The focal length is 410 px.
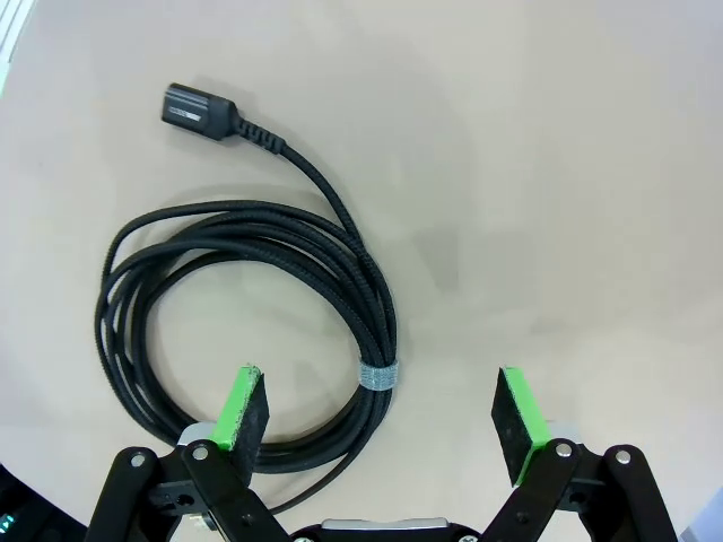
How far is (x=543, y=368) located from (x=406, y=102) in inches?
5.41

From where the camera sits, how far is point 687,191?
158mm

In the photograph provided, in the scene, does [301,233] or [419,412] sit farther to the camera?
[419,412]

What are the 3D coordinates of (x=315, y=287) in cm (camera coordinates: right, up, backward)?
(-1.9, -0.3, -15.8)

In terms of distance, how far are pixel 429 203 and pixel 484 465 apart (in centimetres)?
14.0

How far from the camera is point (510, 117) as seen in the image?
6.11 inches

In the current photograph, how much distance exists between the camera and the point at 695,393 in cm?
18.7

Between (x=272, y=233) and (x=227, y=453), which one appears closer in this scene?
(x=227, y=453)

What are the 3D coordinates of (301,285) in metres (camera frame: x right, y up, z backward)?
(-0.027, -0.002, -0.176)

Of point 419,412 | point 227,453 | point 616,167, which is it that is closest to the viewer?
point 227,453

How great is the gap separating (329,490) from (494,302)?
13.5cm

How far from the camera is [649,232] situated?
16.5 centimetres

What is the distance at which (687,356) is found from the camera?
7.12 inches

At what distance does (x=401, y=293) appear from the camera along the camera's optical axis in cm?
17.6

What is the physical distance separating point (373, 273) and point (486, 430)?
4.03 inches

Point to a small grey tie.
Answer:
[377,373]

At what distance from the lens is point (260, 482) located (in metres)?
0.207

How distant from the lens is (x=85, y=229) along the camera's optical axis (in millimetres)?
172
